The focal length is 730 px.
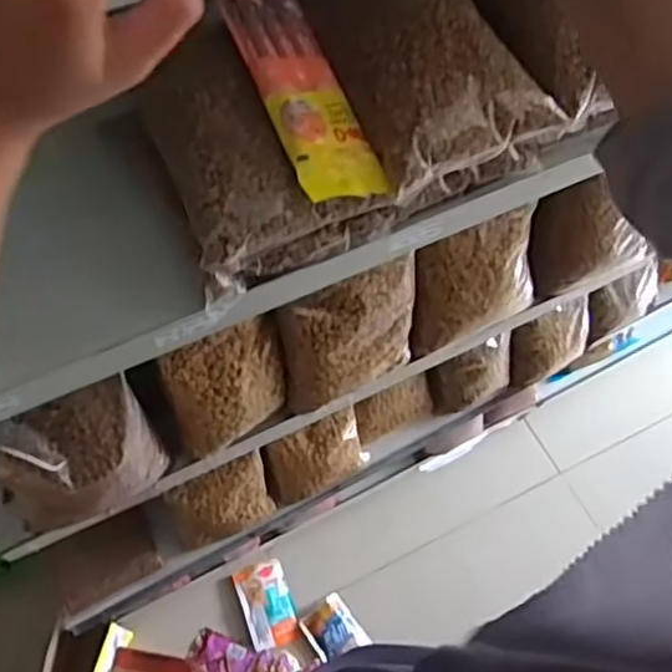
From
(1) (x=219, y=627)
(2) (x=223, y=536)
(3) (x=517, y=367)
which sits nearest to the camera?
(2) (x=223, y=536)

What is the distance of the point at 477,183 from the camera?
598 millimetres

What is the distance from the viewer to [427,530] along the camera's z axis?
5.065ft

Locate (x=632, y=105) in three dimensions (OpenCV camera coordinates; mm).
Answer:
(100, -78, 250)

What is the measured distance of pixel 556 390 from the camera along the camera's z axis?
1473 millimetres

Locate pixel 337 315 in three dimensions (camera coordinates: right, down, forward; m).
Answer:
(0.002, -0.020, 0.727)

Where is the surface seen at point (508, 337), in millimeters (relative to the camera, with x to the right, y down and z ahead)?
(256, 3, 1087)

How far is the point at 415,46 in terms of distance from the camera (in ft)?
1.78

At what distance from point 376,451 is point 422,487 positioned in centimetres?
45.0

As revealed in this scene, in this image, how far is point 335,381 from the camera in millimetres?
784

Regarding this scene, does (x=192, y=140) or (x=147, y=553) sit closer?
(x=192, y=140)

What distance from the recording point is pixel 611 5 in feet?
0.74

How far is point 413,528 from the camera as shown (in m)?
1.54

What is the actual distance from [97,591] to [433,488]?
78.1 centimetres

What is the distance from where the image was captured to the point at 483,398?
1.14 metres

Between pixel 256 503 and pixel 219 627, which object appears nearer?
pixel 256 503

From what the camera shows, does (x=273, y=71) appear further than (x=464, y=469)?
No

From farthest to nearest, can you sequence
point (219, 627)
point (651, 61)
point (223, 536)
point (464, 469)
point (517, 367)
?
1. point (464, 469)
2. point (219, 627)
3. point (517, 367)
4. point (223, 536)
5. point (651, 61)

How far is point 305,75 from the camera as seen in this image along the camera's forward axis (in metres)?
0.54

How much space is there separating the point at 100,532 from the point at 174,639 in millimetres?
381

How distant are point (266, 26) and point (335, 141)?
104 mm

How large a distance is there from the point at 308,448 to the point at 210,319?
485 mm

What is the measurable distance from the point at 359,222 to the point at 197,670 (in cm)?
103.1
